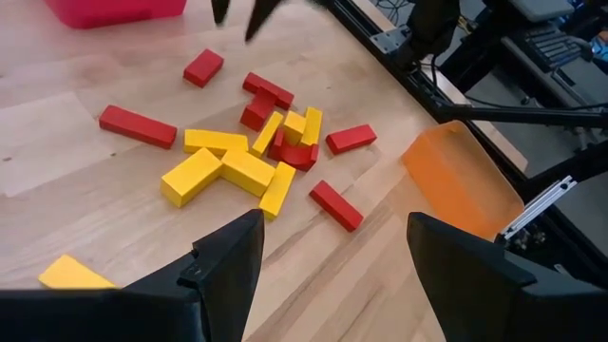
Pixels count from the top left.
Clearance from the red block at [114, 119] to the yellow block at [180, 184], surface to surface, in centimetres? 3.2
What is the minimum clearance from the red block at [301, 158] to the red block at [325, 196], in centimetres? 2.5
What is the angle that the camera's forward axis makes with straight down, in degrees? 39
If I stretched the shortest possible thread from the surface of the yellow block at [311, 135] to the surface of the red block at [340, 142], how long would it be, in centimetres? 1.5
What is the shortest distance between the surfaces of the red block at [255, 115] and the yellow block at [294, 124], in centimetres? 2.3
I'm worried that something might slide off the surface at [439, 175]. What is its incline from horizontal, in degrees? 90
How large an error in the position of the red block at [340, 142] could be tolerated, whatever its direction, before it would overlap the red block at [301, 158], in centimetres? 3.7
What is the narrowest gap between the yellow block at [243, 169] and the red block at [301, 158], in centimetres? 4.2
